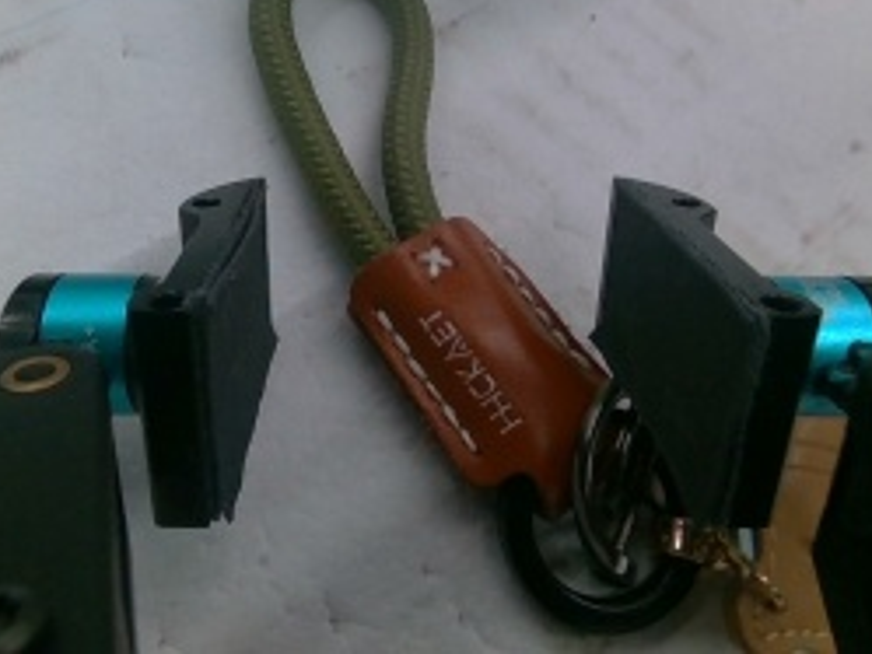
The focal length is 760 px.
1. I'm about to grab the brown tag located at x=502, y=379. How wide is it?
0.9 inches
2. Guess the length of the brown tag located at x=502, y=379.
1.4 inches
